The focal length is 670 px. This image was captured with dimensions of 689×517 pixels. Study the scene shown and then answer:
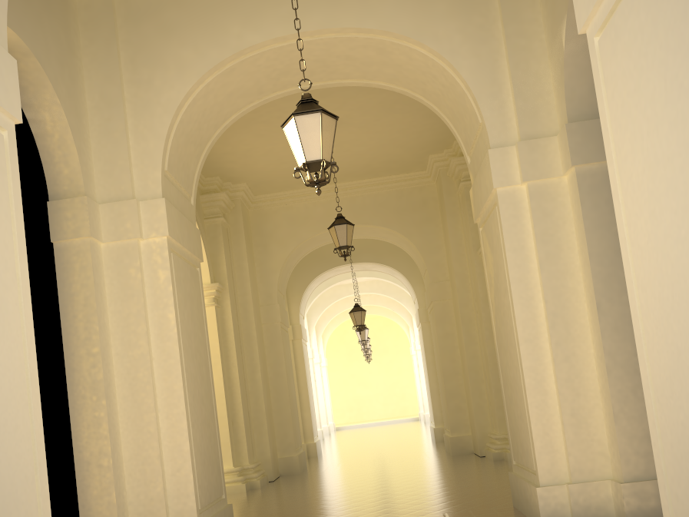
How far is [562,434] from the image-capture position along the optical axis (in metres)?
6.80

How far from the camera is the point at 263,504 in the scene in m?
10.8

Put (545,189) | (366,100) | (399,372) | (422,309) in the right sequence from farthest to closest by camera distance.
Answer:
(399,372)
(422,309)
(366,100)
(545,189)

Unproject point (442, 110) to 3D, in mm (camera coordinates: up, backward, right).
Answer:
(1821, -8777, 1221)

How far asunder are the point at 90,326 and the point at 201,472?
2012 mm

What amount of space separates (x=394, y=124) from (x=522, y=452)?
7552 millimetres

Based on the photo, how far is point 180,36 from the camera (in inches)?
311

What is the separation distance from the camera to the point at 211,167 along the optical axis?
46.2 ft

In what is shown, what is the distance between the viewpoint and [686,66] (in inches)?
124

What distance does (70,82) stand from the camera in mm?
7329

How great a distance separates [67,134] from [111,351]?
229 centimetres

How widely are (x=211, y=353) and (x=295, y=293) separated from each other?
23.1ft

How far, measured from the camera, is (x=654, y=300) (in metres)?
3.63

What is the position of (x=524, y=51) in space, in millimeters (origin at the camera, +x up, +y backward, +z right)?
(2158, -7542, 1893)

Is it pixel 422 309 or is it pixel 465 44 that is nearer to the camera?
pixel 465 44

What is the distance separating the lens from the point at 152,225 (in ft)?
24.4

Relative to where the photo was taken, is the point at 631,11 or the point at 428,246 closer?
the point at 631,11

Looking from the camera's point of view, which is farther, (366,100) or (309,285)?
(309,285)

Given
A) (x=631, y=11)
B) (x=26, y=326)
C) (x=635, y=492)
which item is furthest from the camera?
(x=635, y=492)

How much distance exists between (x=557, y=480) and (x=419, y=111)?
7851 millimetres

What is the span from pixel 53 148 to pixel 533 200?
503 centimetres

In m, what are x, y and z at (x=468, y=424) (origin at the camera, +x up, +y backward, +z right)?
(-3.77, -15.06, 2.84)

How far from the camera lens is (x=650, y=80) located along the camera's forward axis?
3.50 metres
